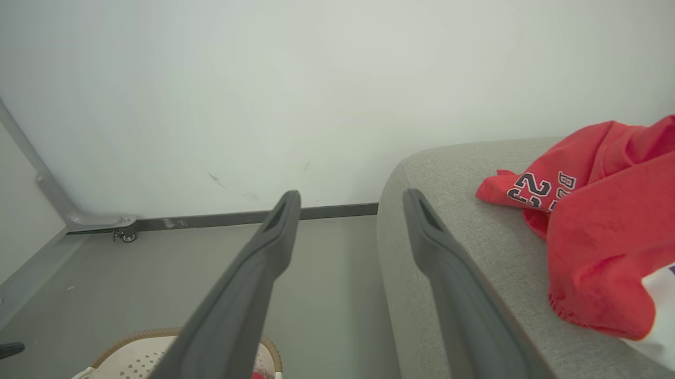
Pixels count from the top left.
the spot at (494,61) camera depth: 595mm
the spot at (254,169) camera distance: 752mm
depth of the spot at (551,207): 231mm
